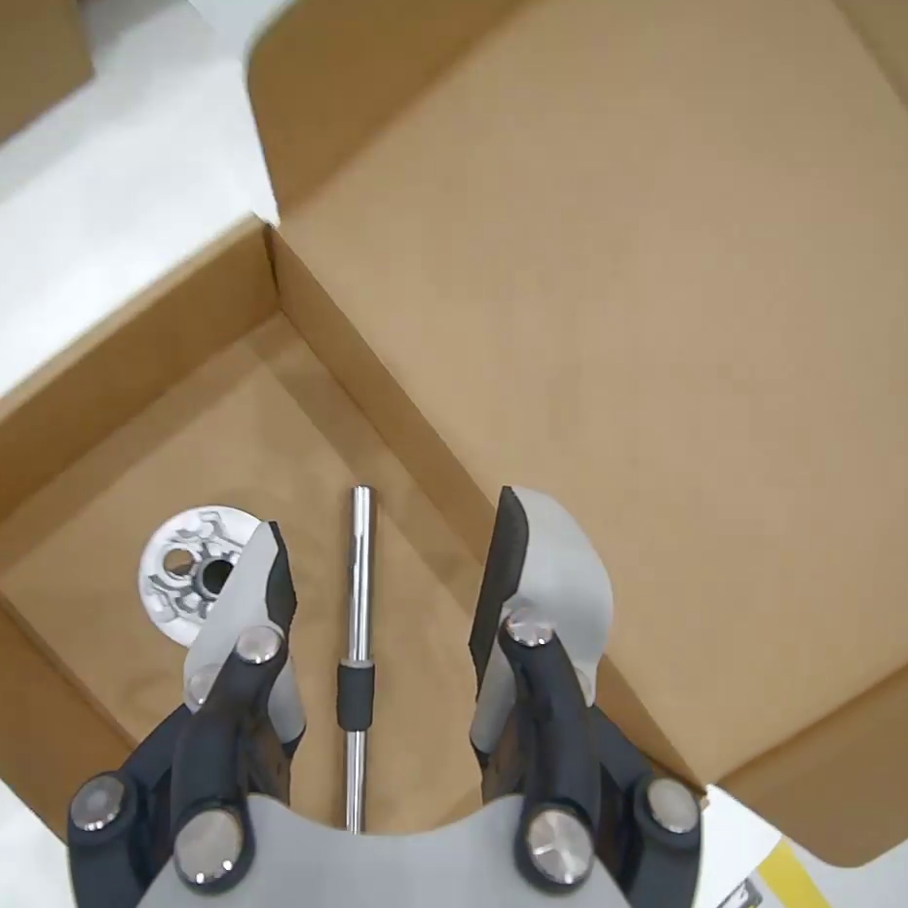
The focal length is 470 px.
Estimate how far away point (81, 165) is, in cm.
23.8
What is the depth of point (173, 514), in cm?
24.0
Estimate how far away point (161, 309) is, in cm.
18.0
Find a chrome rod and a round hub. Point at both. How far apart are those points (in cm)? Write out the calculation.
Chrome rod: pixel (359, 564), depth ≈ 23.9 cm
Round hub: pixel (189, 583), depth ≈ 23.3 cm
Difference across the image ≈ 8.5 cm
Depth difference = 23.9 - 23.3 = 0.6 cm
Total distance = sqrt(difference across the image^2 + depth difference^2) = sqrt(8.5^2 + 0.6^2) = 8.5 cm
